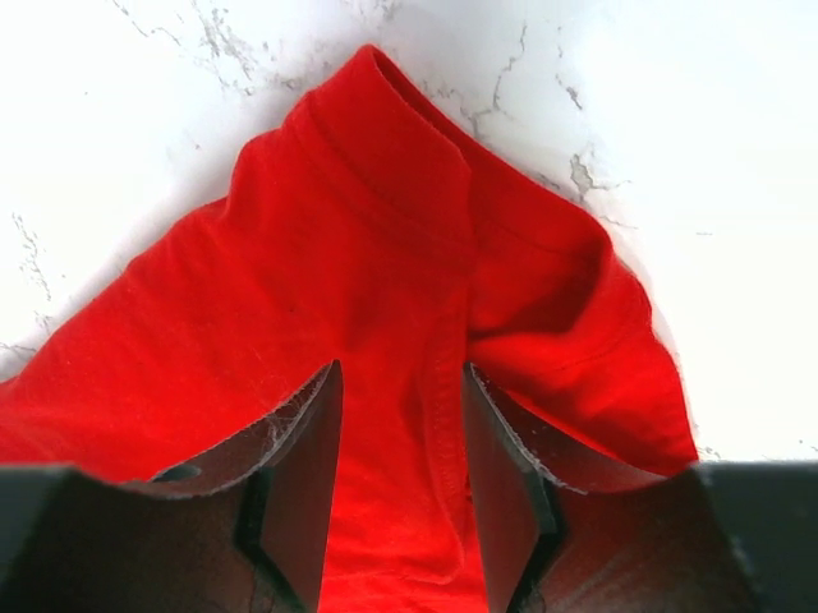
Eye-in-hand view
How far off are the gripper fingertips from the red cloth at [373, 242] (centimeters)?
4cm
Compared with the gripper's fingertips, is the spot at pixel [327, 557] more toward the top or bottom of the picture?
bottom
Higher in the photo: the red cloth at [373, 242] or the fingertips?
the red cloth at [373, 242]
